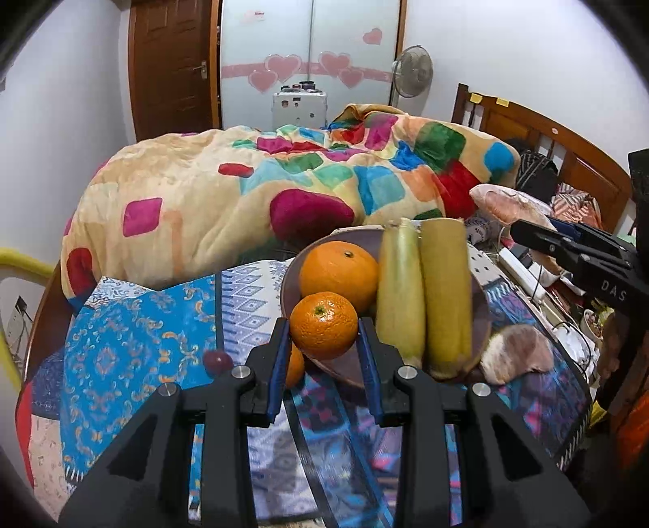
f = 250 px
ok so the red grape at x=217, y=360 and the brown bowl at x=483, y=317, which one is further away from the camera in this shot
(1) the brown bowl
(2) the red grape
1
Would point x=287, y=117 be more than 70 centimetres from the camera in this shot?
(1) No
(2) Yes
2
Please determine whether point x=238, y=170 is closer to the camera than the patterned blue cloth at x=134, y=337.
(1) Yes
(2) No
2
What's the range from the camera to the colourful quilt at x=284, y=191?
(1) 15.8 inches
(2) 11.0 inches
1
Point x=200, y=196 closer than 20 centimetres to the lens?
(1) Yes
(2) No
2
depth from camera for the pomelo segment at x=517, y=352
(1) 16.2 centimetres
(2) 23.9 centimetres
1
